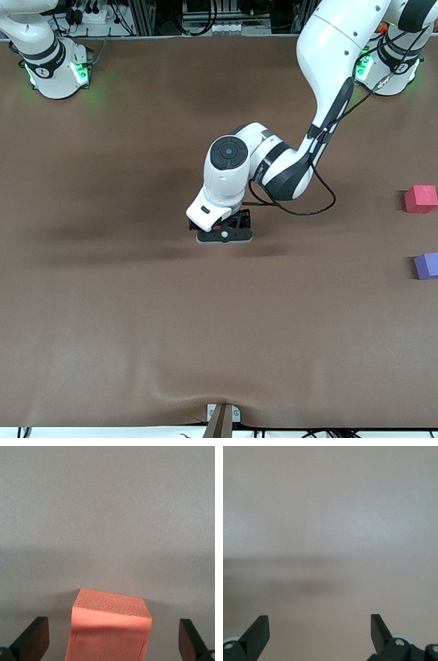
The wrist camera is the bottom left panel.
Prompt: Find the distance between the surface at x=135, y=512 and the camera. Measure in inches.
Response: The estimated depth of the surface at x=135, y=512 from the camera is 8 inches.

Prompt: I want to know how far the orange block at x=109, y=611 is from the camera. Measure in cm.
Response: Measured from the camera, the orange block at x=109, y=611 is 16 centimeters away.

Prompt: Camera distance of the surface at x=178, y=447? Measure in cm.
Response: The surface at x=178, y=447 sits 20 centimeters from the camera.

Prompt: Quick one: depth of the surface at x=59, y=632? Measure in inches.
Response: The z-distance from the camera to the surface at x=59, y=632 is 8 inches.

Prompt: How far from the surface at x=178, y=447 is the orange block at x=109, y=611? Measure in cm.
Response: In the real scene, the orange block at x=109, y=611 and the surface at x=178, y=447 are separated by 16 centimeters, point to point.

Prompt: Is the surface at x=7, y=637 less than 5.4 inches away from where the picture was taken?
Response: No.

